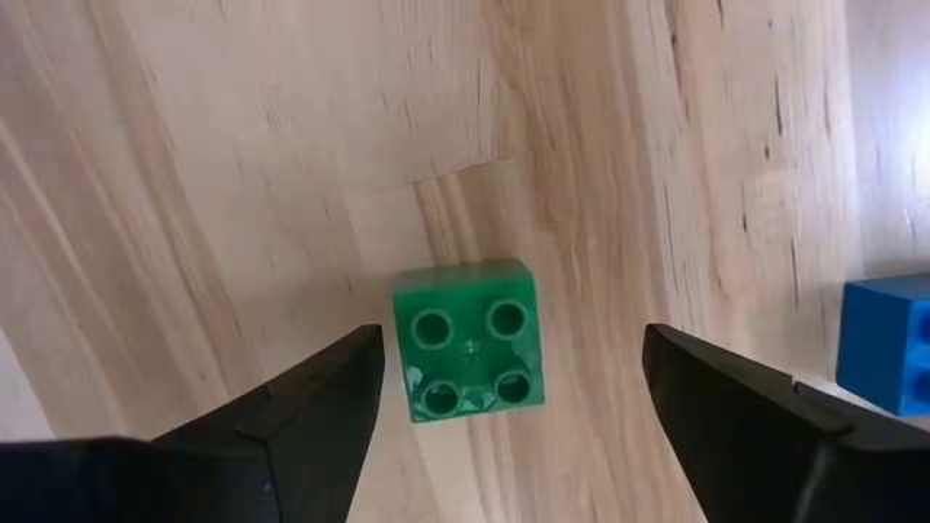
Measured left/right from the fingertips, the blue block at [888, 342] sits 10.0 centimetres right.
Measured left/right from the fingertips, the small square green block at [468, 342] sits 1.2 centimetres left.
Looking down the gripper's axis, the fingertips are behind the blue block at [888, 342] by 1.5 centimetres.
